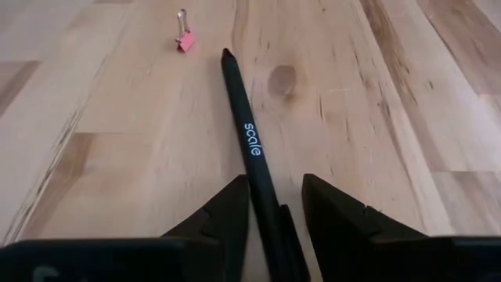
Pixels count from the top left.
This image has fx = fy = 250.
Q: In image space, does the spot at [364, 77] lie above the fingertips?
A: Yes.
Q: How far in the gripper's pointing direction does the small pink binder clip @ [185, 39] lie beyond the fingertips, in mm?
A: 86 millimetres.
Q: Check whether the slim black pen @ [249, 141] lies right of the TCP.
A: No.
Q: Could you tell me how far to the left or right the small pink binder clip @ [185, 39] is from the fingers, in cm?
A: 5.9 centimetres left.
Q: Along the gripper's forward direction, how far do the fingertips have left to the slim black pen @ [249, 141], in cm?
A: 1.5 centimetres.
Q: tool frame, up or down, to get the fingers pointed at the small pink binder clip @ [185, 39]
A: Up.
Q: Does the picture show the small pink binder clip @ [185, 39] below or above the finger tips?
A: Above.
